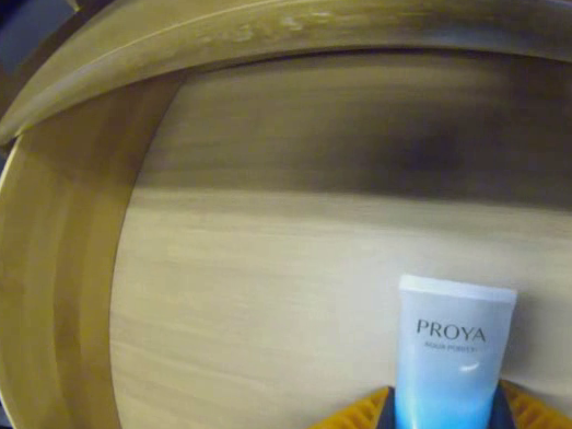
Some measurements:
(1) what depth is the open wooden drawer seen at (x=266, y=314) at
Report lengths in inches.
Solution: 6.4 inches
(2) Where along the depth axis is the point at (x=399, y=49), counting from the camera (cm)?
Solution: 19.4 centimetres
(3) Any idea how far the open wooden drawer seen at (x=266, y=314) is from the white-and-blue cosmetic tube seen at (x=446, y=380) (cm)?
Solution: 9.0 centimetres
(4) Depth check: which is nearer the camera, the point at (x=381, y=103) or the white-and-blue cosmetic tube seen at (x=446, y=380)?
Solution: the white-and-blue cosmetic tube seen at (x=446, y=380)
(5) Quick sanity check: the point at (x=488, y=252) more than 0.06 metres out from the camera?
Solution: yes
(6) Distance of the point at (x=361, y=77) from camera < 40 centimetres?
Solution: yes
